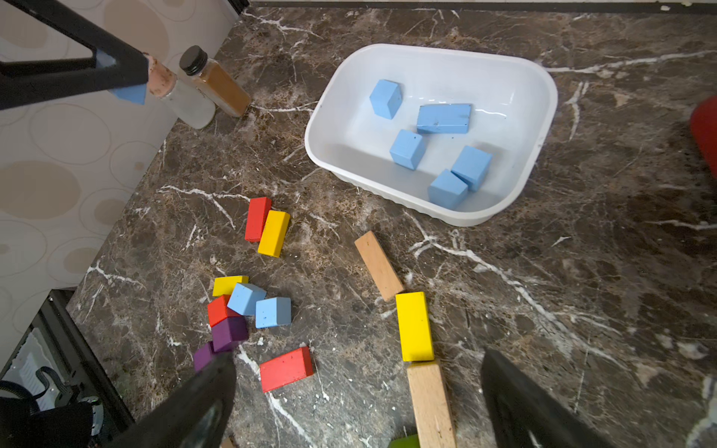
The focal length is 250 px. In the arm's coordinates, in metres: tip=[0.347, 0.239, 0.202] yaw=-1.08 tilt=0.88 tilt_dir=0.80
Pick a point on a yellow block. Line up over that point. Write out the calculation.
Yellow block: at (416, 344)
Going straight down, the gripper lands at: (417, 340)
Error right in the image ≈ -0.001 m
Error up in the image ≈ -0.004 m
Image right, in the arm's axes = (cos(yaw), sin(yaw)) = (cos(-1.08), sin(-1.08)) = (0.471, -0.882)
Image up, in the arm's axes = (-sin(yaw), cos(yaw)) = (0.882, 0.471)
Move = error right × image right + error up × image up = -0.001 × (0.471, -0.882) + (-0.004) × (0.882, 0.471) = (-0.004, -0.001) m
Target = tip + move = (0.347, 0.239) + (-0.004, -0.001) = (0.343, 0.238) m
Distance to move = √((-0.004)² + (-0.001)²) = 0.004 m
Lined up before the move (within 0.02 m)? 0.004 < 0.02, so yes
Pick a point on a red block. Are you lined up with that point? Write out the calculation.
Red block: at (289, 367)
Going straight down, the gripper lands at: (417, 340)
Error right in the image ≈ -0.145 m
Error up in the image ≈ -0.031 m
Image right, in the arm's axes = (cos(yaw), sin(yaw)) = (cos(-1.08), sin(-1.08)) = (0.471, -0.882)
Image up, in the arm's axes = (-sin(yaw), cos(yaw)) = (0.882, 0.471)
Move = error right × image right + error up × image up = -0.145 × (0.471, -0.882) + (-0.031) × (0.882, 0.471) = (-0.096, 0.113) m
Target = tip + move = (0.347, 0.239) + (-0.096, 0.113) = (0.251, 0.352) m
Distance to move = √((-0.096)² + 0.113²) = 0.148 m
Lined up (within 0.02 m)? 0.148 ≥ 0.02, so no
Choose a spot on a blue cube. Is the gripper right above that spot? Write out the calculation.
Blue cube: at (387, 98)
Going straight down, the gripper lands at: (417, 340)
Error right in the image ≈ -0.016 m
Error up in the image ≈ 0.268 m
Image right, in the arm's axes = (cos(yaw), sin(yaw)) = (cos(-1.08), sin(-1.08)) = (0.471, -0.882)
Image up, in the arm's axes = (-sin(yaw), cos(yaw)) = (0.882, 0.471)
Move = error right × image right + error up × image up = -0.016 × (0.471, -0.882) + 0.268 × (0.882, 0.471) = (0.229, 0.140) m
Target = tip + move = (0.347, 0.239) + (0.229, 0.140) = (0.576, 0.379) m
Distance to move = √(0.229² + 0.140²) = 0.268 m
Lined up (within 0.02 m)? 0.268 ≥ 0.02, so no
